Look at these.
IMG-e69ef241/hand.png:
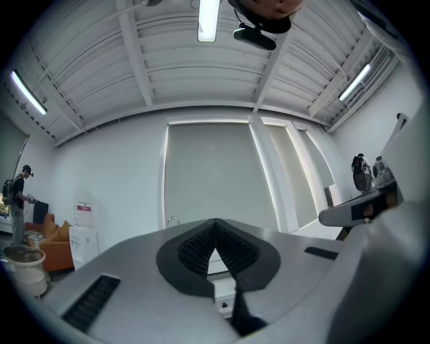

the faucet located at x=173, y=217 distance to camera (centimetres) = 92
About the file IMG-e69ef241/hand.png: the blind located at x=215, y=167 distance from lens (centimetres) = 144
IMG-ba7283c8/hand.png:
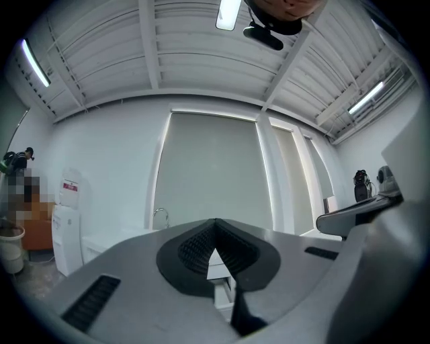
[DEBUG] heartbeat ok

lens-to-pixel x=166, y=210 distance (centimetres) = 103
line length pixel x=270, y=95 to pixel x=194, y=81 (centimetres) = 127
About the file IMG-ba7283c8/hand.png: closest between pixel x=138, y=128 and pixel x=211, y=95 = pixel x=138, y=128
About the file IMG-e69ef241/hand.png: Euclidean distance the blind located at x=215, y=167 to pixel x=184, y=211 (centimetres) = 73
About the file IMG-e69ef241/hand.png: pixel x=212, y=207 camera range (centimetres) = 124
